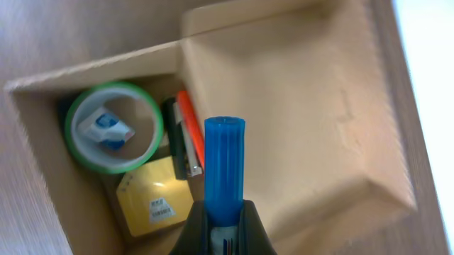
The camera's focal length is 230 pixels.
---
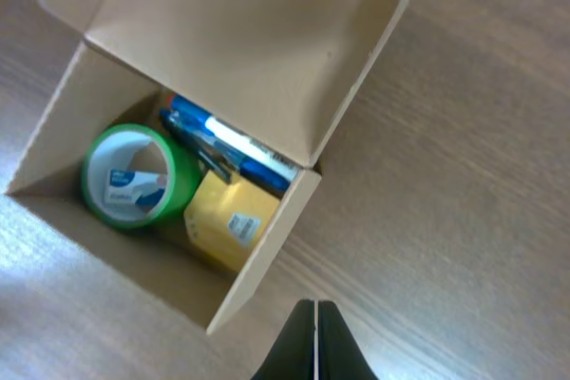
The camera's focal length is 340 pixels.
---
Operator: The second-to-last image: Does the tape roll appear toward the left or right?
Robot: left
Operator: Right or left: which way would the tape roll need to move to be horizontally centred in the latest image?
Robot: right
